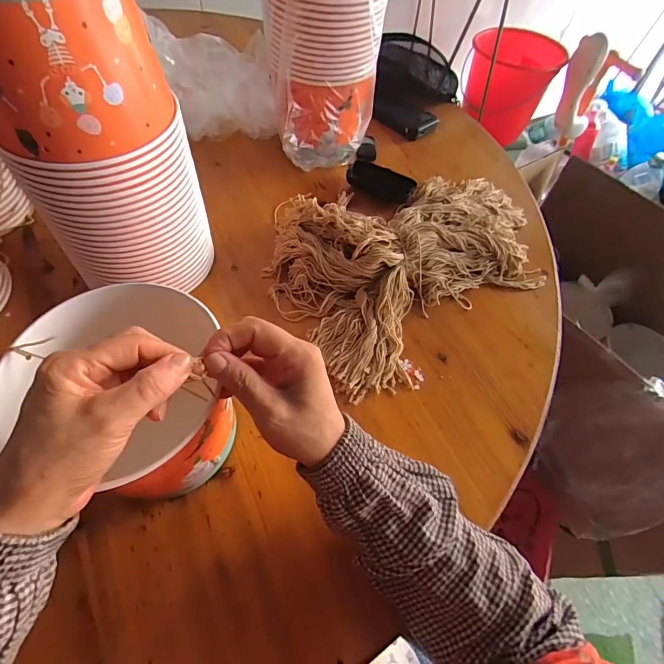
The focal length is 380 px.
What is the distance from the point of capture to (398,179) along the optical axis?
2.030 ft

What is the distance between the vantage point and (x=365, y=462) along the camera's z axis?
267 mm

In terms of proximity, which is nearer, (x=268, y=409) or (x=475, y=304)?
(x=268, y=409)

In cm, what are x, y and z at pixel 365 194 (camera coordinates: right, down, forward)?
(5.6, -23.4, 65.4)

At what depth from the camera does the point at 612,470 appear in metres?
0.59

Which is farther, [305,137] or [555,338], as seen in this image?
[305,137]

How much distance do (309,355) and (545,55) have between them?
4.949 feet

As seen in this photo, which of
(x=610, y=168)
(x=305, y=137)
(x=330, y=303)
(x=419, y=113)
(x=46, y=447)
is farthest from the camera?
(x=610, y=168)

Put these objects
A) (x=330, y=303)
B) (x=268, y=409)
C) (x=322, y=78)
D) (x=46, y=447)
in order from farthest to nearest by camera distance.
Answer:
(x=322, y=78) → (x=330, y=303) → (x=268, y=409) → (x=46, y=447)

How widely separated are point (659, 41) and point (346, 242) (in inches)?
101.57

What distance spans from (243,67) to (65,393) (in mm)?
554

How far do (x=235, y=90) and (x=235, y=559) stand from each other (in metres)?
0.64

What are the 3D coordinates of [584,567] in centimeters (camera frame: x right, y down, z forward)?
(48.8, 45.6, 74.4)

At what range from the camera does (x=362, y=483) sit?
0.26 m

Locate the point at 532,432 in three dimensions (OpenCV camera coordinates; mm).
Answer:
(219, 110, 419)

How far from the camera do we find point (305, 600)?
0.33m

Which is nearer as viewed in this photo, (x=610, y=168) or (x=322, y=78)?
(x=322, y=78)

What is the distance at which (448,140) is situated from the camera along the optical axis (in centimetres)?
73.6

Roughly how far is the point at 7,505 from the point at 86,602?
0.20m

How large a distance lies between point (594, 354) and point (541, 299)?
0.484 feet

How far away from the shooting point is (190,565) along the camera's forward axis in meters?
0.33

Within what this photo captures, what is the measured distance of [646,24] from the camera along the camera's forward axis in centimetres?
194.1

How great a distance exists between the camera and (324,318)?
1.547 ft
